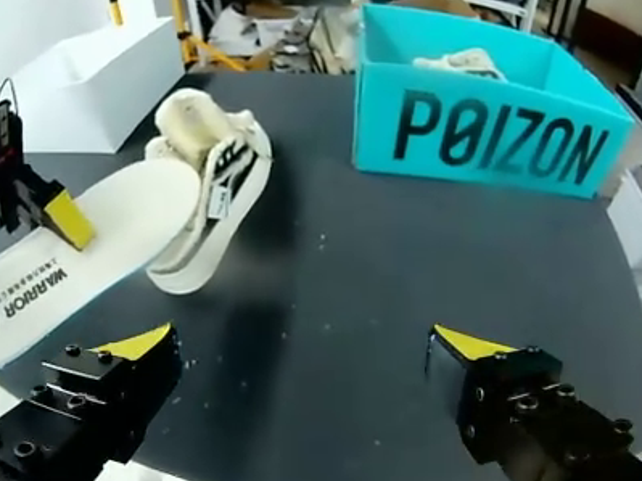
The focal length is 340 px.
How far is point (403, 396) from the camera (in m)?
0.257
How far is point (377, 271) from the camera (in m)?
0.345
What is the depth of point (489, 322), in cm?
29.6
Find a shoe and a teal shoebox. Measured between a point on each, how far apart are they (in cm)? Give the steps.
Shoe: pixel (227, 147), depth: about 34.1 cm
Teal shoebox: pixel (549, 129), depth: about 33.6 cm
Gap across the image: about 38.9 cm
Depth gap = 34.1 - 33.6 = 0.5 cm
Straight-line distance = sqrt(gap across the image^2 + depth gap^2) = sqrt(38.9^2 + 0.5^2) = 38.9 cm
